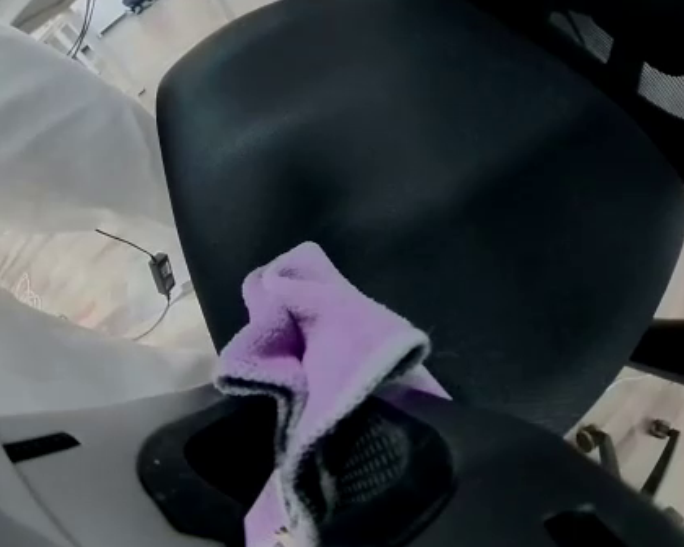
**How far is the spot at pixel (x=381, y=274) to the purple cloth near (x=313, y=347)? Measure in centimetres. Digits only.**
6.5

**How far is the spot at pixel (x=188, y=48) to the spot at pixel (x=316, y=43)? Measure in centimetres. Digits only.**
172.7

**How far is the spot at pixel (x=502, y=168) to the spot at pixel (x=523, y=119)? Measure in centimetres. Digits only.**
6.1

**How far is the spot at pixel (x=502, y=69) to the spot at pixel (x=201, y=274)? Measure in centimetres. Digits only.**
31.7

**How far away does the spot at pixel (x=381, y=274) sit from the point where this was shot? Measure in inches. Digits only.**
5.7

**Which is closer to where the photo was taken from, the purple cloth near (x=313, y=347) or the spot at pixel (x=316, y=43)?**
purple cloth near (x=313, y=347)

